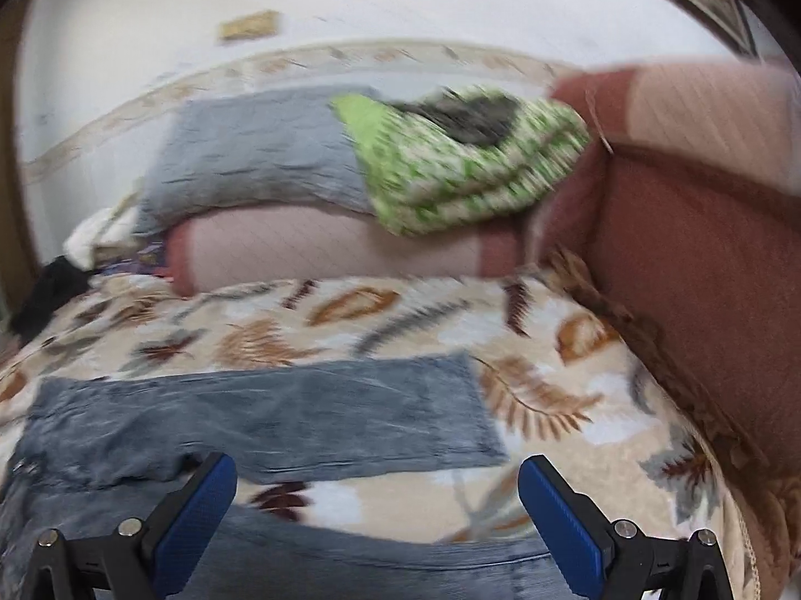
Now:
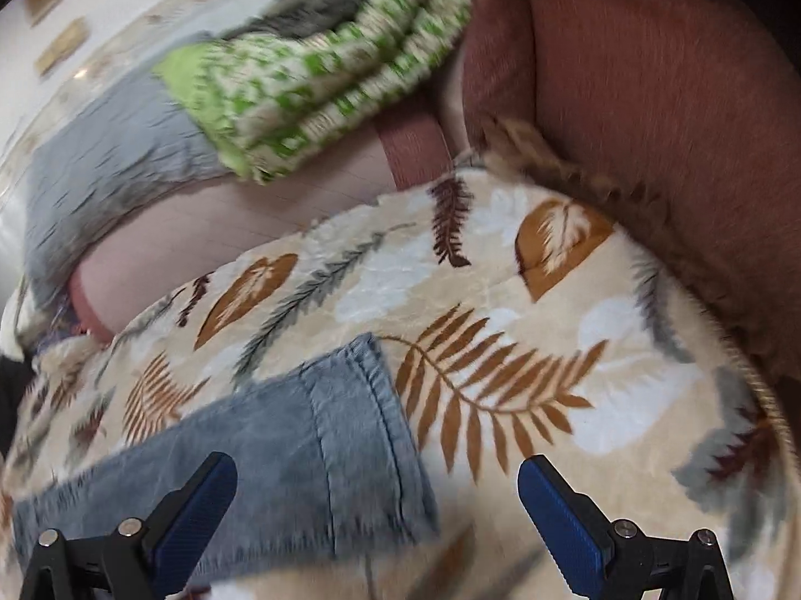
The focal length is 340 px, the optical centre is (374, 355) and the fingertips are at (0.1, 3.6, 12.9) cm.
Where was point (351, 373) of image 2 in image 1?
[452, 370]
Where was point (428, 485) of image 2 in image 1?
[499, 437]
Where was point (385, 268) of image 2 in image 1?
[473, 322]
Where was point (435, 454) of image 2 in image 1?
[500, 424]
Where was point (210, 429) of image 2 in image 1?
[338, 377]
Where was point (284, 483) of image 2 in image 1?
[396, 420]
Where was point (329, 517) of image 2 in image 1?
[433, 443]
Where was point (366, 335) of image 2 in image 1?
[463, 353]
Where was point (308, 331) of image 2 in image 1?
[417, 342]
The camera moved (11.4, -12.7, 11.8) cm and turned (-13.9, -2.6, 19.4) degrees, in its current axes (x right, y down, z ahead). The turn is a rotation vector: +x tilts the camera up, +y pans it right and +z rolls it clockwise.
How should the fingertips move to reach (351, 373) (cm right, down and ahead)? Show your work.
In image 1: (452, 370)
Lens distortion: small
Corrected for the turn = (452, 370) rotated by (13.9, 2.6, -19.4) degrees = (457, 257)
Shift in y = 257 − 373 = -116 px
Pixels from centre = 257 − 355 = -98 px
Depth = (focal length × move down − pixels from centre × move ahead) / shift = (340 × (-12.7) − (-98) × 11.8) / (-116) = (-4318 − (-1156.4)) / (-116) = -3161.6 / (-116) = 27.3 cm
Right of the camera = (x − centre x) × depth / focal length = (351 − 374) × 27.3 / 340 = -1.8 cm
Down from the camera = (y − centre y) × depth / focal length = (373 − 355) × 27.3 / 340 = 1.4 cm
Offset = (right, down, depth) − fingertips = (-1.8, 1.4, 27.3) − (0.1, 3.6, 12.9) = (-1.9, -2.2, 14.4) cm
Would the fingertips close on that exact spot? no
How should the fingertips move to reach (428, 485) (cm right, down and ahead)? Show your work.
In image 1: (499, 437)
Lens distortion: small
Corrected for the turn = (499, 437) rotated by (13.9, 2.6, -19.4) degrees = (521, 307)
Shift in y = 307 − 485 = -178 px
Pixels from centre = 307 − 355 = -48 px
Depth = (focal length × move down − pixels from centre × move ahead) / shift = (340 × (-12.7) − (-48) × 11.8) / (-178) = (-4318 − (-566.4)) / (-178) = -3751.6 / (-178) = 21.1 cm
Right of the camera ≈ 3.5 cm
Down from the camera ≈ 8.6 cm
Offset = (right, down, depth) − fingertips = (3.5, 8.6, 21.1) − (0.1, 3.6, 12.9) = (3.4, 5.0, 8.2) cm
Would the fingertips close on that exact spot? no
